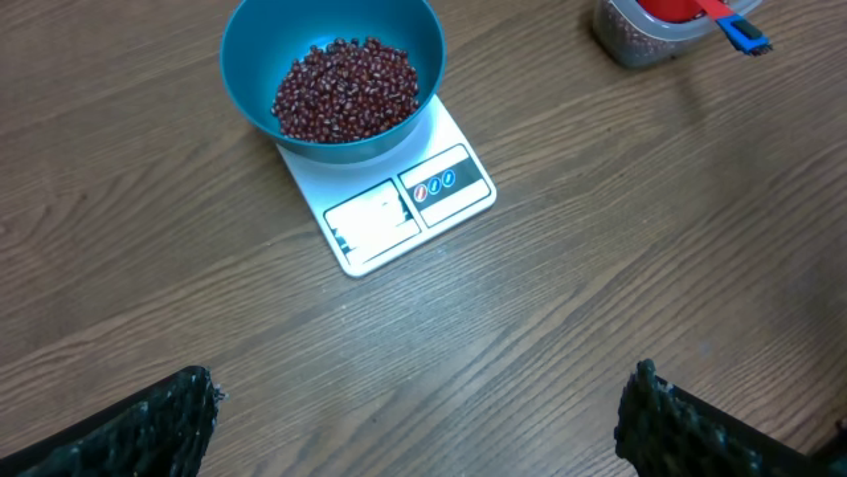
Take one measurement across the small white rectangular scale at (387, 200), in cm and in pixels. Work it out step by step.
True span: about 15.2 cm
Opposite edges: (314, 215), (464, 135)
Apparent span = sqrt((464 - 314)^2 + (215 - 135)^2) = 170 px
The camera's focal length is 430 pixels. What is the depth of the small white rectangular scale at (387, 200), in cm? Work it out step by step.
Depth = focal length * true span / apparent span = 430 * 15.2 / 170 = 38.4 cm
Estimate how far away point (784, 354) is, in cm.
36.9
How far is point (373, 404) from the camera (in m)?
0.342
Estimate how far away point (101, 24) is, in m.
0.441
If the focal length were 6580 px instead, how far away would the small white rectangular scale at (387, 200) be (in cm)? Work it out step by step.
Depth = focal length * true span / apparent span = 6580 * 15.2 / 170 = 588.3 cm
